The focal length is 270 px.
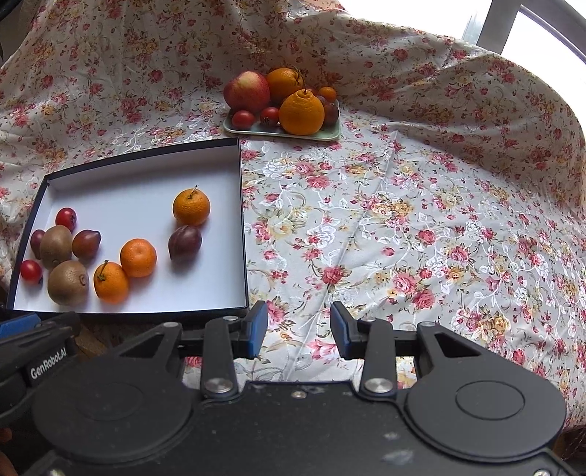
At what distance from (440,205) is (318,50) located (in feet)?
1.111

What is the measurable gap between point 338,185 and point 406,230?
105 millimetres

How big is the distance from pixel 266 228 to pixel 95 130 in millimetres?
383

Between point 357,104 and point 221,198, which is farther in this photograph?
point 357,104

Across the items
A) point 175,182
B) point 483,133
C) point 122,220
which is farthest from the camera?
point 483,133

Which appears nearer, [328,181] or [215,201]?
[215,201]

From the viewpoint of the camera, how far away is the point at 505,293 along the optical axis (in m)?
0.279

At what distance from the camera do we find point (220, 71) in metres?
0.419

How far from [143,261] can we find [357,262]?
221mm

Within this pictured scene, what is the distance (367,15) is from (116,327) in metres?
0.630

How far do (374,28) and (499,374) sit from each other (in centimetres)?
51.7

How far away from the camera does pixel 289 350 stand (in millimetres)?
218

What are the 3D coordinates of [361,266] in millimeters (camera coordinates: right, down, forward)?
(64, 28, 284)

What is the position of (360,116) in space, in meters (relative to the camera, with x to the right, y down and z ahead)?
(0.105, -0.217, 0.441)

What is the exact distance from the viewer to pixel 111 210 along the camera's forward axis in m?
0.290

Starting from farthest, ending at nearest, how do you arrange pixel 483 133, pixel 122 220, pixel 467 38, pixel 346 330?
pixel 467 38
pixel 483 133
pixel 122 220
pixel 346 330

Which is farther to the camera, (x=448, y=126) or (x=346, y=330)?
(x=448, y=126)

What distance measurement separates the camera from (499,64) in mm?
313

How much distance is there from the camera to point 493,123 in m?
0.374

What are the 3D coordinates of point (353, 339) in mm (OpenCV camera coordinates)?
(19, 35, 90)

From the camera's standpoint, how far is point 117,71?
0.336 m

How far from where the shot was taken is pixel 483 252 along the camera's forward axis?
309 millimetres

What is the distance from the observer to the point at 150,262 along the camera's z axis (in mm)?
243
